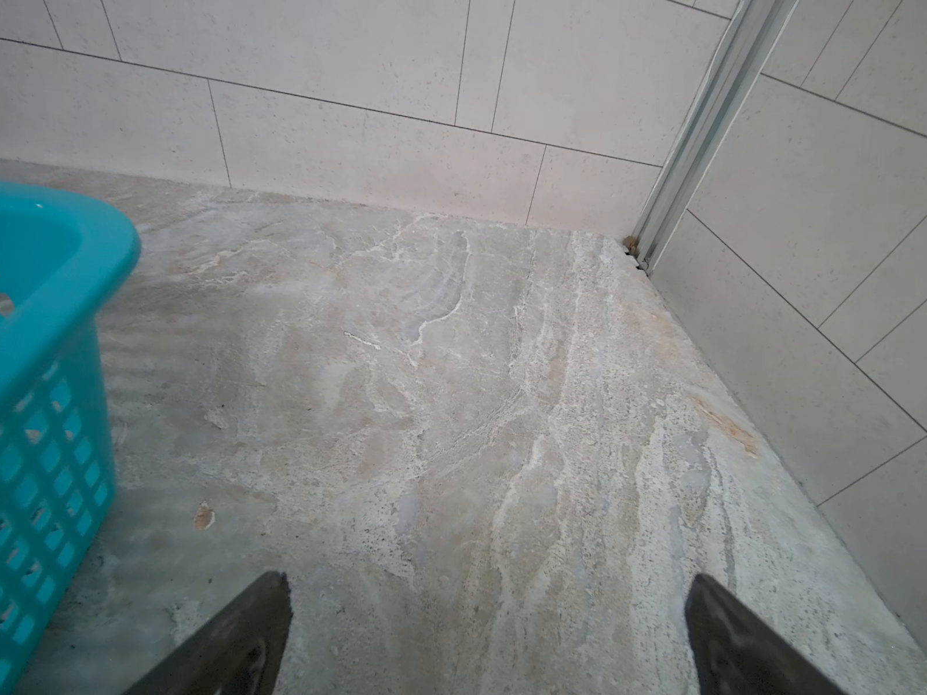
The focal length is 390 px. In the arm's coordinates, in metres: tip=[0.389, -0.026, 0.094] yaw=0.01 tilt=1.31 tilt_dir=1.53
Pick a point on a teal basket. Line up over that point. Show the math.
Teal basket: pixel (40, 361)
Going straight down, the gripper lands at: (445, 678)
Gap right in the image ≈ -0.103 m
Gap up in the image ≈ 0.029 m
Image right, in the arm's axes = (cos(yaw), sin(yaw)) = (cos(0.01), sin(0.01)) = (1.000, 0.010)
Image up, in the arm's axes = (-sin(yaw), cos(yaw)) = (-0.010, 1.000)
Move = gap right · image right + gap up · image up = -0.103 · (1.000, 0.010) + 0.029 · (-0.010, 1.000) = (-0.103, 0.028) m
Goal = tip + move = (0.389, -0.026) + (-0.103, 0.028) = (0.286, 0.002) m
Length of the move = √((-0.103)² + 0.028²) = 0.107 m
Lined up before the move (within 0.02 m)? 0.107 ≥ 0.02, so no
